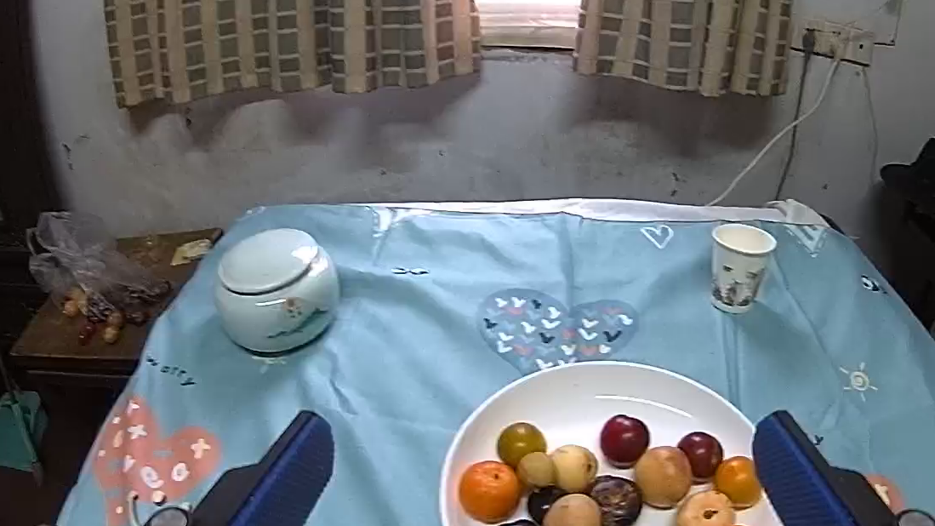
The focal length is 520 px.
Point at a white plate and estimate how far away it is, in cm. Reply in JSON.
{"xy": [584, 385], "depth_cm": 44.1}
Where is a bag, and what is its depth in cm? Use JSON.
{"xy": [94, 288], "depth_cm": 80.1}
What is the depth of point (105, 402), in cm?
80.3
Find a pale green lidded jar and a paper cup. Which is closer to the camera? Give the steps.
Pale green lidded jar: at (276, 289), depth ≈ 44.7 cm
Paper cup: at (742, 255), depth ≈ 52.1 cm
Comparison: 44.7 < 52.1
Closer to the camera: pale green lidded jar
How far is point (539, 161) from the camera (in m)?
1.182
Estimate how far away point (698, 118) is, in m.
1.142
